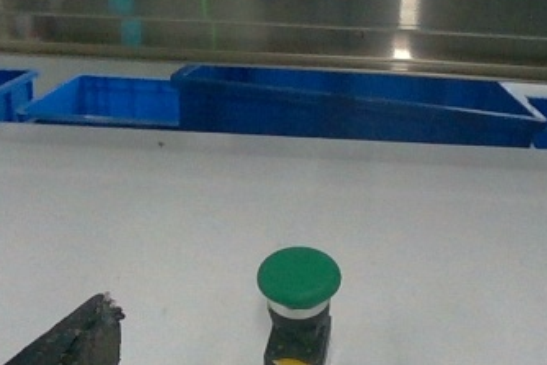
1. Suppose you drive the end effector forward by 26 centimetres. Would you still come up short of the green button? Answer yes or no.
no
